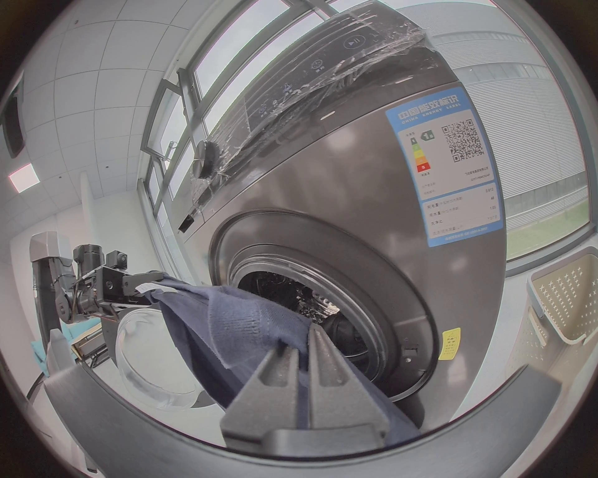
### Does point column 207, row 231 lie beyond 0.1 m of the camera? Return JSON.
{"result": true}

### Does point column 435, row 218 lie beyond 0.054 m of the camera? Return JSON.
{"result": true}

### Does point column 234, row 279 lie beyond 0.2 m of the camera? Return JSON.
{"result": true}

